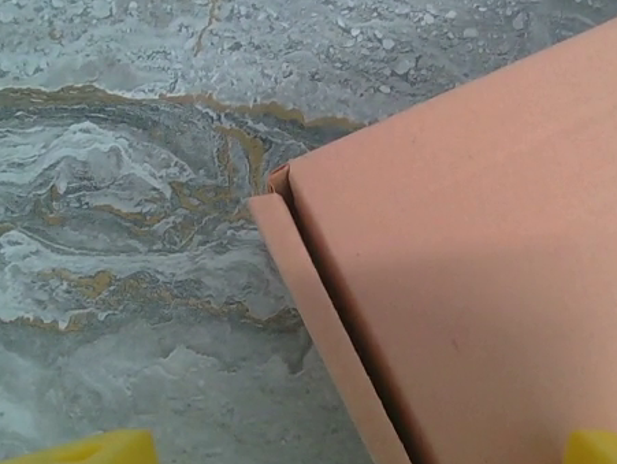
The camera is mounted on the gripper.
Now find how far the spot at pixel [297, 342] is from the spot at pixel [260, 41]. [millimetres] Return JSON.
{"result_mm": 80}
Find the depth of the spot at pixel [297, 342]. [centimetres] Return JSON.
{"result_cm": 13.3}
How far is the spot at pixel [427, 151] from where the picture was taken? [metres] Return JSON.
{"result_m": 0.102}
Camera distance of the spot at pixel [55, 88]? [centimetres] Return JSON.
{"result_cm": 14.1}
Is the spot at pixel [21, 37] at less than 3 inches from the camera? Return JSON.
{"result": false}
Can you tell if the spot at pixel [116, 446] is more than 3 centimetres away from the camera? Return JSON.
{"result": true}
